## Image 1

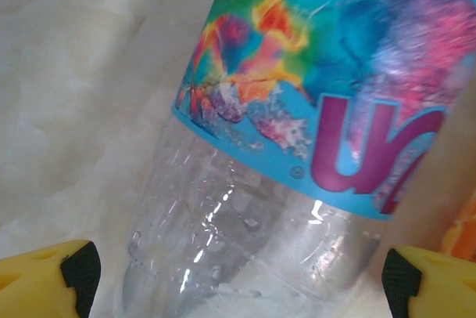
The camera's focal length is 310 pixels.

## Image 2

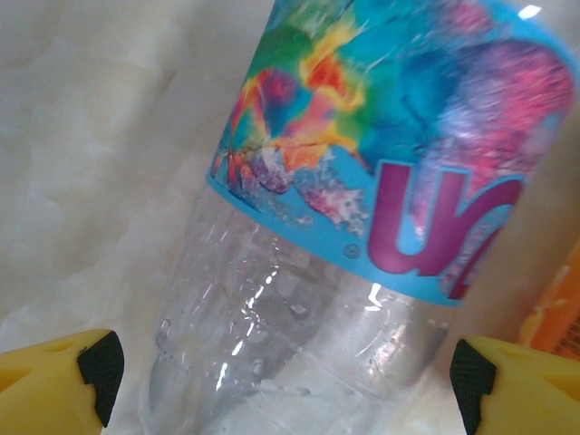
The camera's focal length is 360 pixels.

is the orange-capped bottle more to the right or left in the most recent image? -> right
